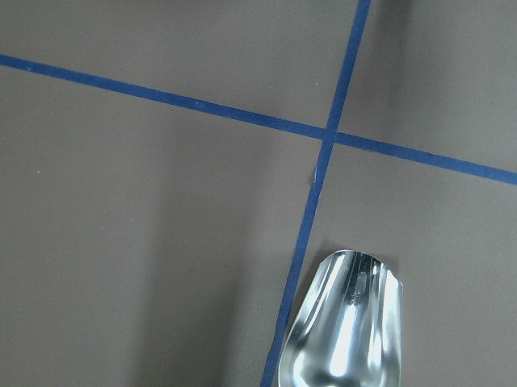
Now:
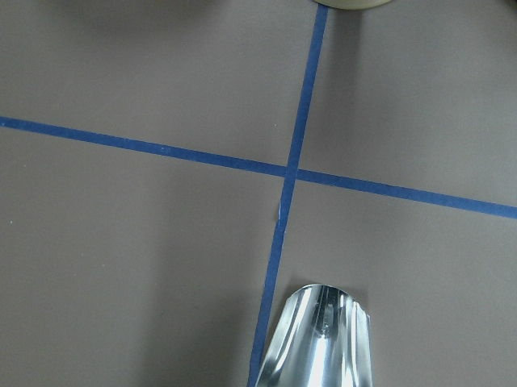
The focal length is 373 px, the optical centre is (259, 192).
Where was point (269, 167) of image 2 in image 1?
[307, 128]
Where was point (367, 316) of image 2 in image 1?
[399, 284]
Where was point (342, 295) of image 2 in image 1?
[375, 262]
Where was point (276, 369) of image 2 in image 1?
[305, 332]
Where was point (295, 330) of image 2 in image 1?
[325, 295]
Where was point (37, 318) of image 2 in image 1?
[63, 269]
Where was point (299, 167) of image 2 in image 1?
[338, 130]
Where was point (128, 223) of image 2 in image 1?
[158, 179]
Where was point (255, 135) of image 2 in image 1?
[294, 94]
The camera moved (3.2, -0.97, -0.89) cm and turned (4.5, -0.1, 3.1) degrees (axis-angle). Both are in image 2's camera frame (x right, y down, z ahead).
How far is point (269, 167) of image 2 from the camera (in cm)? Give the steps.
In image 1: (307, 128)
Lens distortion: small
Without the rotation = (307, 128) rotated by (-4.5, 0.1, -3.1) degrees = (304, 155)
Disparity in x = 304 - 269 = 35 px
Pixels from centre = 304 - 259 = 45 px
Depth = (focal length * move right - pixels from centre * move ahead) / disparity = (373 * 3.2 - 45 * (-0.89)) / 35 = (1193.6 - (-40.05)) / 35 = 1233.65 / 35 = 35.2 cm
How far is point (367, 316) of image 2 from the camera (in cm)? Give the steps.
In image 1: (399, 284)
Lens distortion: small
Without the rotation = (399, 284) rotated by (-4.5, 0.1, -3.1) degrees = (409, 308)
Disparity in x = 409 - 367 = 42 px
Pixels from centre = 409 - 259 = 150 px
Depth = (focal length * move right - pixels from centre * move ahead) / disparity = (373 * 3.2 - 150 * (-0.89)) / 42 = (1193.6 - (-133.5)) / 42 = 1327.1 / 42 = 31.6 cm
